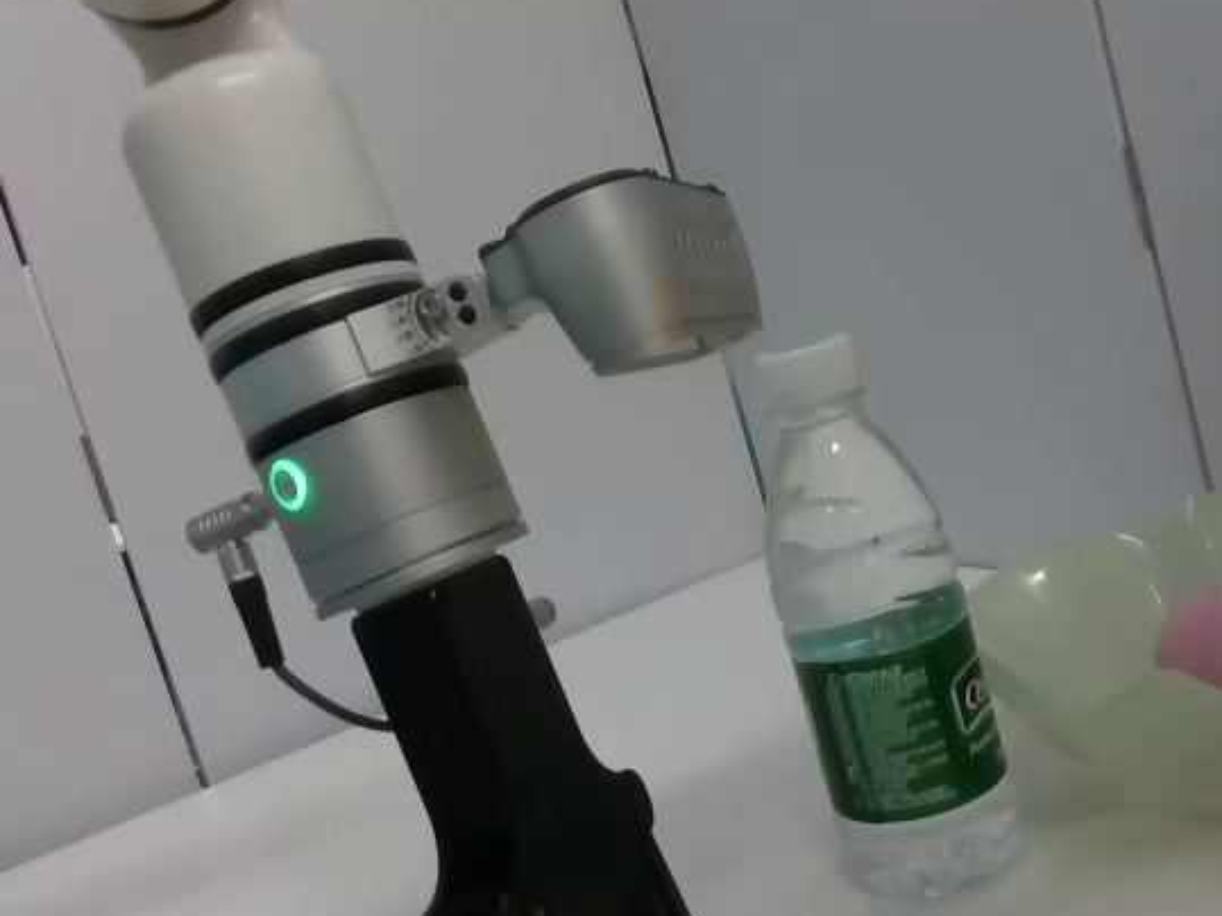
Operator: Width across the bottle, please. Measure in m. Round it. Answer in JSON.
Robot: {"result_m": 0.06}
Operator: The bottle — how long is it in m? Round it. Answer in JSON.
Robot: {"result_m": 0.17}
